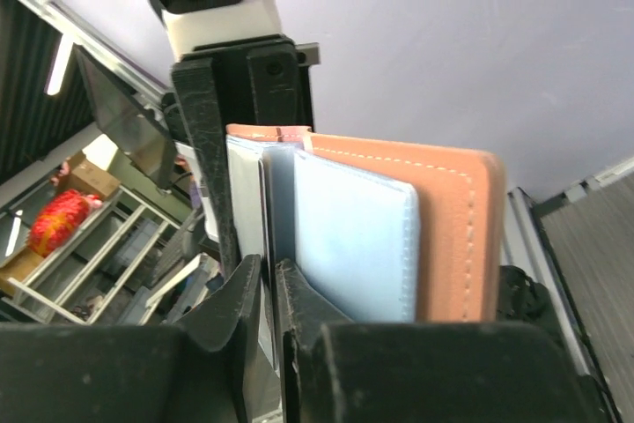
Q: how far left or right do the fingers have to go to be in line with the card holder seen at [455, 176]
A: 4.1 cm right
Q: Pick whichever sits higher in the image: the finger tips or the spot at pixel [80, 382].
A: the finger tips
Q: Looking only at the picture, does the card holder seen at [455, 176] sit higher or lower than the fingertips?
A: higher
